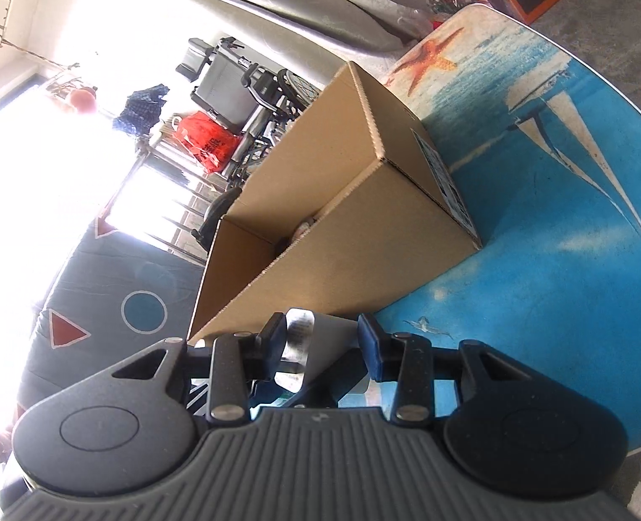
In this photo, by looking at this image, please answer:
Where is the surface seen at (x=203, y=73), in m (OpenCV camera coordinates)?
(-0.768, -1.211, 1.693)

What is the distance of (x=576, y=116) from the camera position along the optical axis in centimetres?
17.2

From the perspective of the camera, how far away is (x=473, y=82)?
296 millimetres

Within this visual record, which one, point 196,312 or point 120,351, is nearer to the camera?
point 196,312

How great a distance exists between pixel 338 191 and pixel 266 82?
1.320 meters

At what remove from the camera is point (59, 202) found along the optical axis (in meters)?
1.428

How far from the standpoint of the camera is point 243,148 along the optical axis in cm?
142.7

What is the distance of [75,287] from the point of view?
113.3 centimetres

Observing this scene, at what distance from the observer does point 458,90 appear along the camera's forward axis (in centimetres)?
31.4

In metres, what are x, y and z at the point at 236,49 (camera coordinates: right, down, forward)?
(-0.501, -1.244, 1.518)

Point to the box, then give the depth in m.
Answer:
(358, 259), 0.223 m

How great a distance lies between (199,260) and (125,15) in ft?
5.738

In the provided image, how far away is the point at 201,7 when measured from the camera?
89.6cm

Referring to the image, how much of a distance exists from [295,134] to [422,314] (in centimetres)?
27.0

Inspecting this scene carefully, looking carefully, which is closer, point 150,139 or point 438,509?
point 438,509

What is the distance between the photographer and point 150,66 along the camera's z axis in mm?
1651

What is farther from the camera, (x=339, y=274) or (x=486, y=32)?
(x=486, y=32)

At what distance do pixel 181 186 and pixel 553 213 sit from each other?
2057 mm
